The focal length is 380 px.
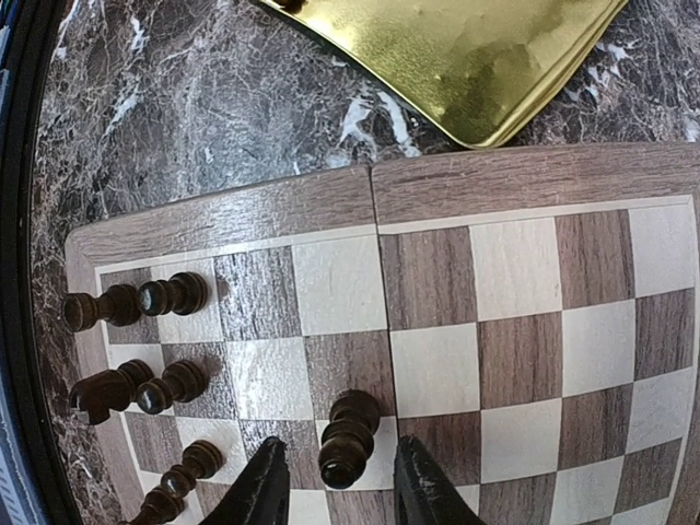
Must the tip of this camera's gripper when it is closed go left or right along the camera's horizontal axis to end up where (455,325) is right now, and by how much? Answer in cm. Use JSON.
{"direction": "right", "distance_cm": 3.6}

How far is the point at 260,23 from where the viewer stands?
0.151 metres

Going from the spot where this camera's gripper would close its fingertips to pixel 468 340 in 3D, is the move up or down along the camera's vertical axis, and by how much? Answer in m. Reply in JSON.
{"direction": "up", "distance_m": 0.027}

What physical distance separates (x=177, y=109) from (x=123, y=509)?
204 millimetres

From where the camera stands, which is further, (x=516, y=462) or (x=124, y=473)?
(x=124, y=473)

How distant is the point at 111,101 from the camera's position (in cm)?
16.6

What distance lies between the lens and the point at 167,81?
0.523 ft

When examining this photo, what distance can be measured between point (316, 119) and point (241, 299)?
79 millimetres

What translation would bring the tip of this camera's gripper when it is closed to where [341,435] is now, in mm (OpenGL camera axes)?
(0, 7, 2)

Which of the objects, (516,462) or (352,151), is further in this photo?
(352,151)

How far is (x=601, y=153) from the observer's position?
0.335 ft

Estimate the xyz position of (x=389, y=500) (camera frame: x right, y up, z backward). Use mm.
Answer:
(18, -87, -119)

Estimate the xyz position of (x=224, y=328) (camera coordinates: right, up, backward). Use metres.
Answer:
(-0.041, -0.023, -0.129)

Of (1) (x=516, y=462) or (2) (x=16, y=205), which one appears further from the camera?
(2) (x=16, y=205)

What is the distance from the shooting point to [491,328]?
112mm

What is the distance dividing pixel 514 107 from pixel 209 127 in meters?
0.132

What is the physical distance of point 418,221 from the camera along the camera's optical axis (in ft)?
0.380

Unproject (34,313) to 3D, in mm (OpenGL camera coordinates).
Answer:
(-190, -31, -179)

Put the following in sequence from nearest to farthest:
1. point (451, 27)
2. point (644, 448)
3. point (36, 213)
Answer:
point (644, 448) < point (451, 27) < point (36, 213)

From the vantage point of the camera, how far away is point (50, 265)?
17.5cm

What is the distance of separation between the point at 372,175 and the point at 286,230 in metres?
0.034

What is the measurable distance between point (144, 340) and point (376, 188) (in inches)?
4.22

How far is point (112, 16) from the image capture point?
0.167 meters

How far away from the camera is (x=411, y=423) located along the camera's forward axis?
0.117 meters

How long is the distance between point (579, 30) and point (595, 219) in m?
0.098

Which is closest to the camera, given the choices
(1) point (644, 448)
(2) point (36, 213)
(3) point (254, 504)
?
(3) point (254, 504)

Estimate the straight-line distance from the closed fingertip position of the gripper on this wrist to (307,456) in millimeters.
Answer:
38
